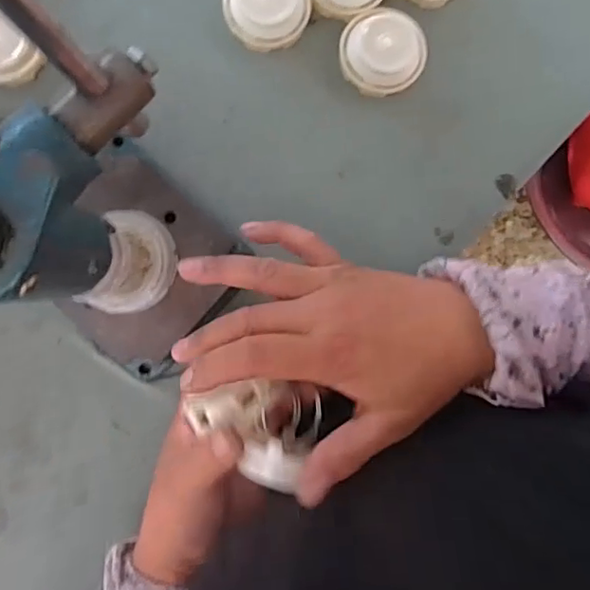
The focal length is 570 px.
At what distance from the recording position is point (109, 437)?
0.415 m

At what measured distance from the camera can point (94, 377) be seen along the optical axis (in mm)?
414

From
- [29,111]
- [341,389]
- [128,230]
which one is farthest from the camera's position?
[128,230]

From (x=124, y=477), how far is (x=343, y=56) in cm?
33.4

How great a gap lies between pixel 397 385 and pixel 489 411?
0.055 metres

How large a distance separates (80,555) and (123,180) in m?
0.252

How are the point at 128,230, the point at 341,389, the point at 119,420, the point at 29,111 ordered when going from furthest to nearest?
the point at 119,420 > the point at 128,230 > the point at 341,389 > the point at 29,111

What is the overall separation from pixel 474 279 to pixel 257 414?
14.4 cm

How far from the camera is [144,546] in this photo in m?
0.371

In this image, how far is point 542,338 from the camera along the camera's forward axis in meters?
0.321

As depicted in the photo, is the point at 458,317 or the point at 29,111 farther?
the point at 458,317

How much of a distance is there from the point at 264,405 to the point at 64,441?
165 mm

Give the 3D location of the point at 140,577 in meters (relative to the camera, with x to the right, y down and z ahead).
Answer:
(-0.089, 0.160, 0.364)

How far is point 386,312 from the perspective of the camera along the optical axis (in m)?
0.318

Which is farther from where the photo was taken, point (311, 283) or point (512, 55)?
point (512, 55)

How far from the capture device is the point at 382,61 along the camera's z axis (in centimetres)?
38.8

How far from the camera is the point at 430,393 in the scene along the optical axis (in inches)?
12.43

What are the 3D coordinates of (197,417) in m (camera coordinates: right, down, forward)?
(-0.054, 0.066, 0.338)

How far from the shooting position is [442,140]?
0.432 meters

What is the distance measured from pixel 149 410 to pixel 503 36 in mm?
389

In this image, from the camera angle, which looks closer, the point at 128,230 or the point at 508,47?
the point at 128,230

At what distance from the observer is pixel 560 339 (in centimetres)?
32.9

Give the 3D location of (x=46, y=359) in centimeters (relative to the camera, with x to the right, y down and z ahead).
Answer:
(-17.2, 4.2, 41.3)
